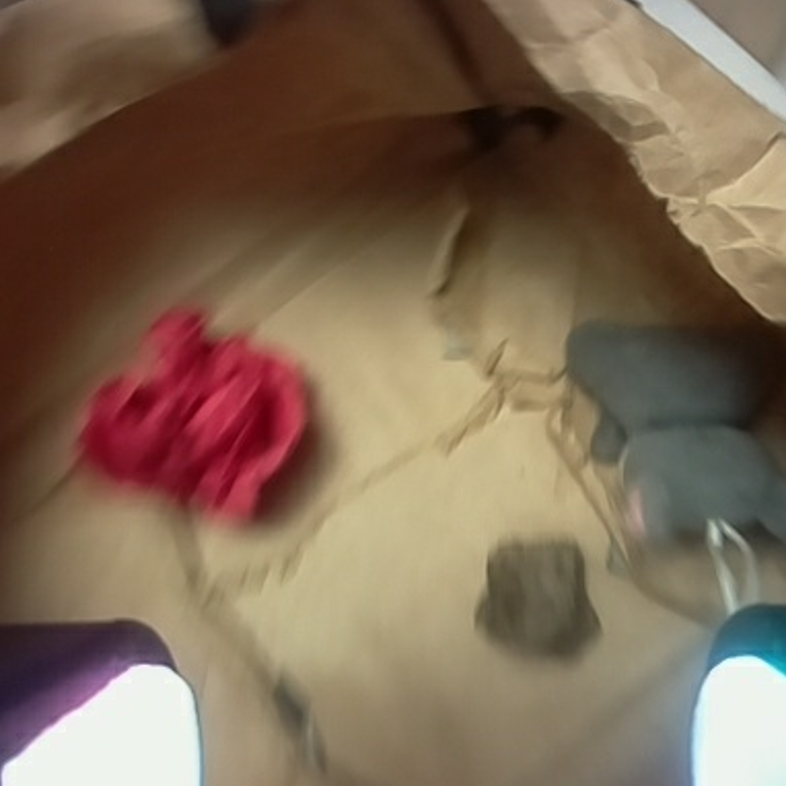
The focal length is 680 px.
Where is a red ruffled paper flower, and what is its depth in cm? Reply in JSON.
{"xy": [202, 429], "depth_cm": 17.7}
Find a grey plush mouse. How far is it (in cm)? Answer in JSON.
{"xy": [692, 476], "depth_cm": 15.8}
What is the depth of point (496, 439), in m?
0.20
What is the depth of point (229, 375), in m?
0.18
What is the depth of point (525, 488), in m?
0.20
